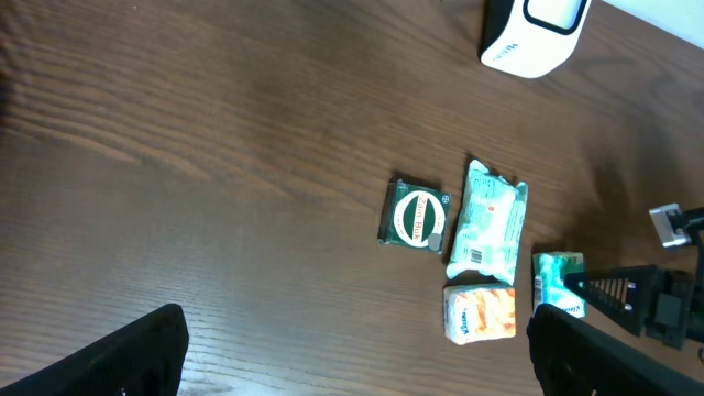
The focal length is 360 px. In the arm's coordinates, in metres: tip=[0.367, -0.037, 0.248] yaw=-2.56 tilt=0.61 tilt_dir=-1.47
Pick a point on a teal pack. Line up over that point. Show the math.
Teal pack: at (558, 263)
Where the gripper would land: (269, 254)
Gap right in the picture ≈ 0.317 m
Gap up in the picture ≈ -0.012 m
Picture right, in the arm's axes = (cos(yaw), sin(yaw)) = (cos(-2.56), sin(-2.56)) = (-0.836, -0.549)
Picture up, in the arm's axes = (-sin(yaw), cos(yaw)) = (0.549, -0.836)
Move = gap right × picture right + gap up × picture up = 0.317 × (-0.836, -0.549) + (-0.012) × (0.549, -0.836) = (-0.272, -0.164) m
Target = tip + move = (0.367, -0.037) + (-0.272, -0.164) = (0.095, -0.201) m
Length of the move = √((-0.272)² + (-0.164)²) = 0.318 m
Already lined up (within 0.02 m)? 0.318 ≥ 0.02, so no
